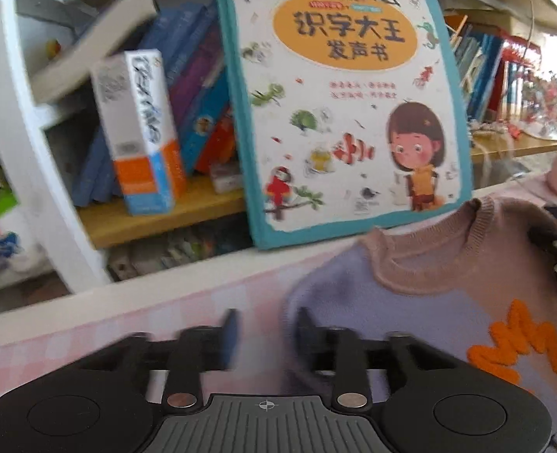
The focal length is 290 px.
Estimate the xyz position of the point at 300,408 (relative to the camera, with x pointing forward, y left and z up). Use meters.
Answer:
(0.056, -0.005, -0.040)

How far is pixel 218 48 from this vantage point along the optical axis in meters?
0.242

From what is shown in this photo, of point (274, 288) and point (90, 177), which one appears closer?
point (274, 288)

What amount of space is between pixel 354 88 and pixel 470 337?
216 mm

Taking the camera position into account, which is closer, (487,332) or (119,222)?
(487,332)

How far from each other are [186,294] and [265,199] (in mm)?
99

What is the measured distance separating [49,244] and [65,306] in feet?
0.205

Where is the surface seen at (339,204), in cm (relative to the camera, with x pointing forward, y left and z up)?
(24.7, -5.2, 1.9)

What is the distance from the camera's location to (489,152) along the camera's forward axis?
31.9 centimetres

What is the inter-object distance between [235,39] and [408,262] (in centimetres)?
22.3

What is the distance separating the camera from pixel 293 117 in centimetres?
22.8

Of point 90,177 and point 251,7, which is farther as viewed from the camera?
point 90,177

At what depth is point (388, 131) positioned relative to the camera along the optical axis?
9.53 inches

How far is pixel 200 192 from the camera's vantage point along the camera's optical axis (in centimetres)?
27.4

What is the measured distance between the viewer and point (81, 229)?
218 millimetres

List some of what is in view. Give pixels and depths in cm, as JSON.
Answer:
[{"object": "sweater", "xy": [442, 307], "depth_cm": 17.1}, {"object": "pink checked tablecloth", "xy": [73, 338], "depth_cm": 18.2}, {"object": "big picture book", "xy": [345, 105], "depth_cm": 23.2}, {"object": "white-and-orange box", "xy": [143, 132], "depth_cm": 20.5}, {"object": "wooden shelf", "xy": [174, 214], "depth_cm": 24.6}]

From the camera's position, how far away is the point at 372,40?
22.2 centimetres

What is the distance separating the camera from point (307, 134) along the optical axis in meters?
0.232
